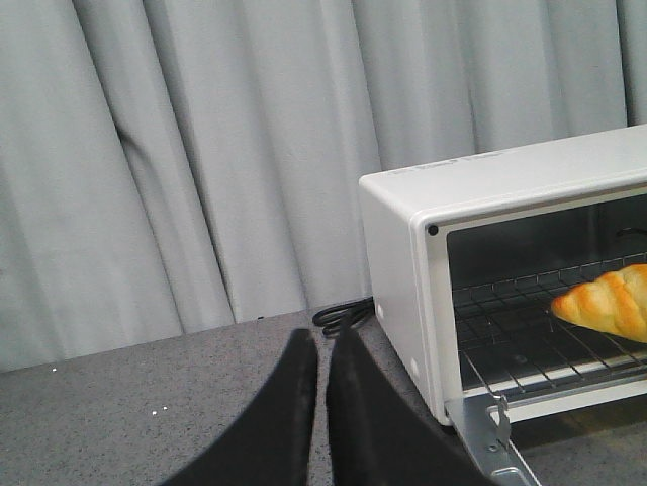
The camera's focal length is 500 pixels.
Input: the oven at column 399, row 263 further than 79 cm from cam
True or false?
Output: False
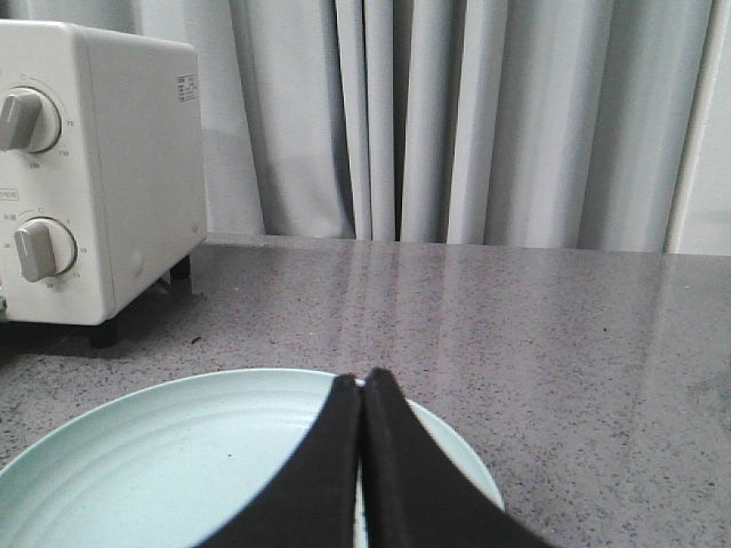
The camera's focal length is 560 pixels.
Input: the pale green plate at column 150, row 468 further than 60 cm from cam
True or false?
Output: False
